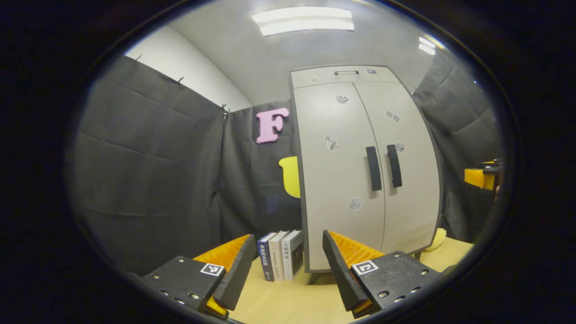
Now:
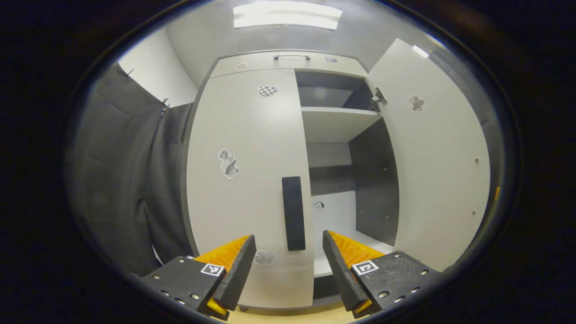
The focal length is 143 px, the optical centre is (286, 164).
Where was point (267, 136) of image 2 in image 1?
[350, 128]
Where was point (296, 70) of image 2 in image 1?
[353, 83]
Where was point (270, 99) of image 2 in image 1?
[346, 105]
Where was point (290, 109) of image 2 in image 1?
[362, 113]
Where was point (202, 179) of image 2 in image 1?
[314, 154]
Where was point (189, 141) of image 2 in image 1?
[298, 132]
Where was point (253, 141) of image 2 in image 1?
[343, 131]
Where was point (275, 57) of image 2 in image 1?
[335, 73]
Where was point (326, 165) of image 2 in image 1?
hidden
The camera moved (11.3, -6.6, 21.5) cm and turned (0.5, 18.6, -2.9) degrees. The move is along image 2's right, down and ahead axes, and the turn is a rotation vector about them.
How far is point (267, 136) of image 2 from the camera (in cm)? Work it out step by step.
In image 1: (350, 128)
Lens distortion: too large to triangulate
Estimated depth ≈ 28.2 cm
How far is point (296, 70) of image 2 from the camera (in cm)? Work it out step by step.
In image 1: (353, 83)
Lens distortion: too large to triangulate
Estimated depth ≈ 36.1 cm
